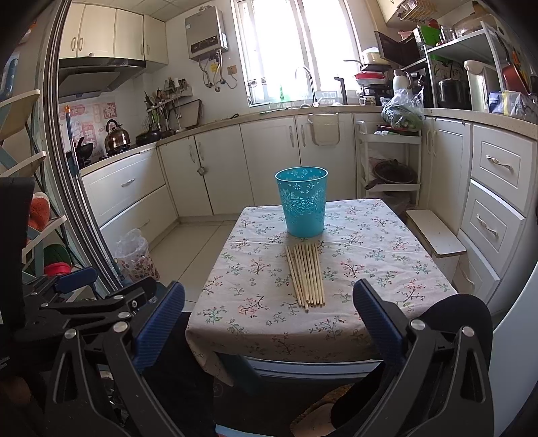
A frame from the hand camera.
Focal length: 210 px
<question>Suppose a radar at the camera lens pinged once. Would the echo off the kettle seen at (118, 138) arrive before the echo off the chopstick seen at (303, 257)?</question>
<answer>no</answer>
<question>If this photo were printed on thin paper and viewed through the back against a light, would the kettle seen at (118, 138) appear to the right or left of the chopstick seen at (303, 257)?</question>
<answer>right</answer>
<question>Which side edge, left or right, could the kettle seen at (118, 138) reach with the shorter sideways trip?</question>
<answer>left</answer>
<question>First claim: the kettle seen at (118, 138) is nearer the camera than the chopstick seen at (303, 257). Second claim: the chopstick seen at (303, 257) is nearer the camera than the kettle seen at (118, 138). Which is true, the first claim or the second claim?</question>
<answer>the second claim</answer>
